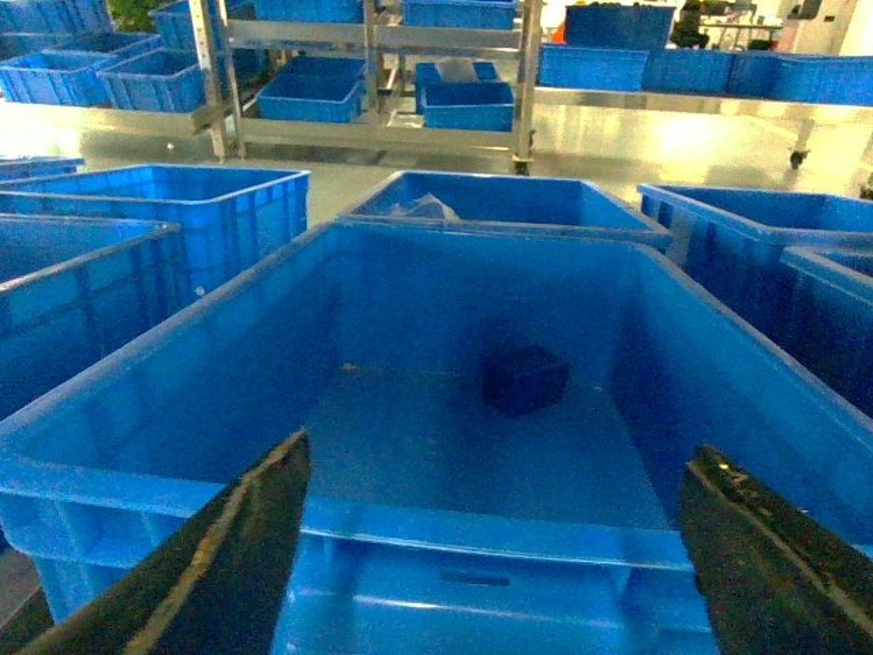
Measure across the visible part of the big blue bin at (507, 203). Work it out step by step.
Actual size ≈ 35.7 cm
Opposite edges: (371, 190), (646, 217)
Apparent size = √((646 − 371)² + (217 − 190)²) = 276 px
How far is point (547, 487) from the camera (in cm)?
43.9
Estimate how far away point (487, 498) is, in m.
0.426
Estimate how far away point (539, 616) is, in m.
0.166
